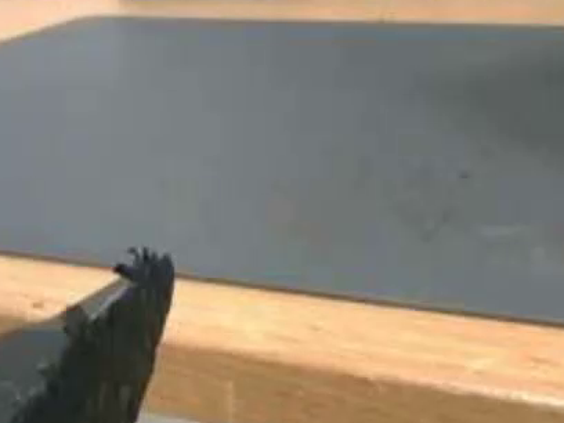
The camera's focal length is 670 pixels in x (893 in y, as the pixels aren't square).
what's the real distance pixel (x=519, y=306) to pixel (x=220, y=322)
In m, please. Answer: 0.095m
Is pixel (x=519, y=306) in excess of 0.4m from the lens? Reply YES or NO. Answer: NO
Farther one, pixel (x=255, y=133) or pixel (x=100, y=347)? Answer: Pixel (x=255, y=133)
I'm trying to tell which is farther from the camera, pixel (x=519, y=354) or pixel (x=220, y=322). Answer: Pixel (x=220, y=322)
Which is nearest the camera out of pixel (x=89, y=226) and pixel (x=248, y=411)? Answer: Pixel (x=248, y=411)
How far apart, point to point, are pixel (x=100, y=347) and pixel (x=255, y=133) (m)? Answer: 0.272m
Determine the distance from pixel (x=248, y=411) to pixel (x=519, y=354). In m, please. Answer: 0.084m
